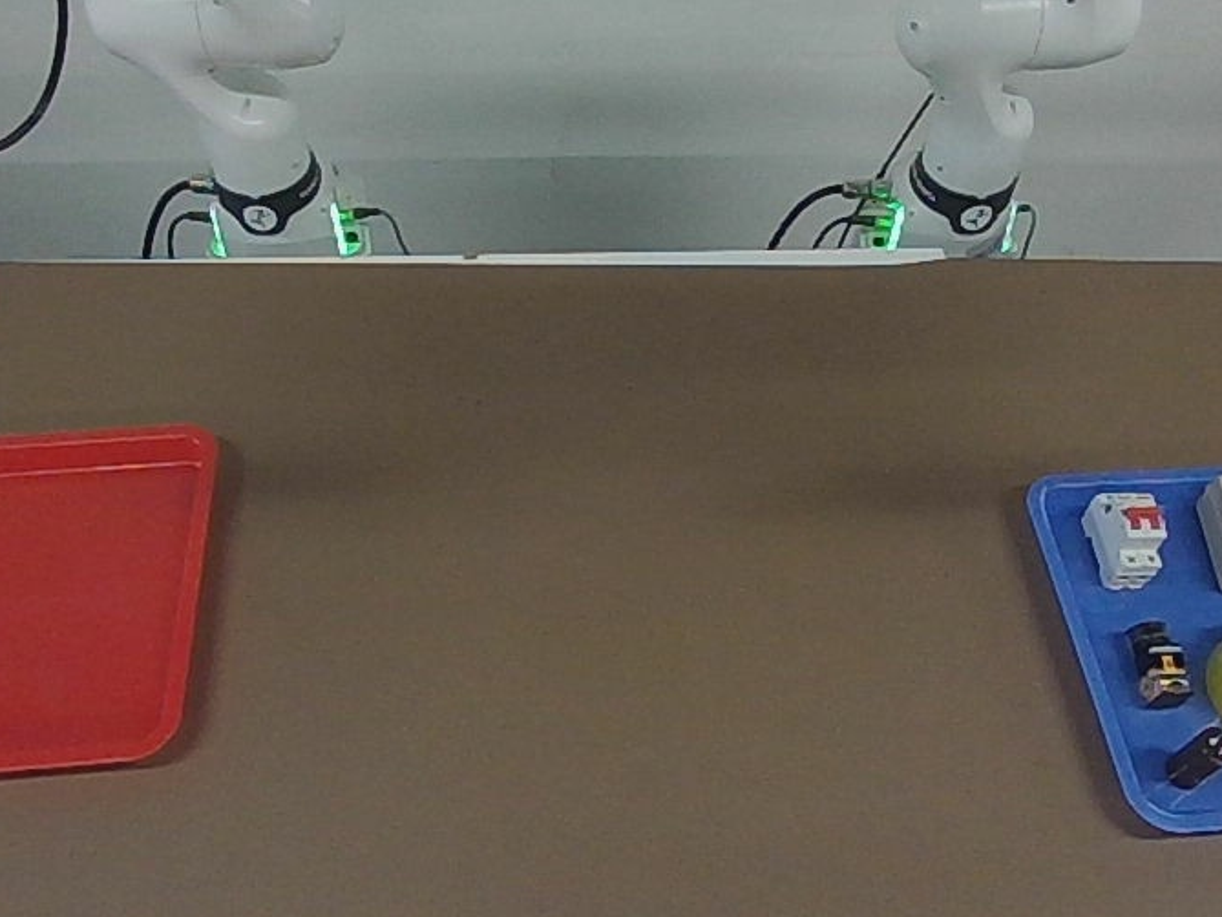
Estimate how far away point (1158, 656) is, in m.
0.939
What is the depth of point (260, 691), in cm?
94.0
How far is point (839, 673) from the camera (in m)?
0.959
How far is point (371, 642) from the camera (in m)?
0.968
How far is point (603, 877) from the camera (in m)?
0.857
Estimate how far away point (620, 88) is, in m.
1.785
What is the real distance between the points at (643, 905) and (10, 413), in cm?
77.6
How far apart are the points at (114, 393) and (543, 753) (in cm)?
58.3
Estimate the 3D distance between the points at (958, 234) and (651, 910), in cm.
87.2
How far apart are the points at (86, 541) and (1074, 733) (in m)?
0.879
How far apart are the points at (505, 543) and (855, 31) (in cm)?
112.3
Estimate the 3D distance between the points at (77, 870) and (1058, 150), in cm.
180.1
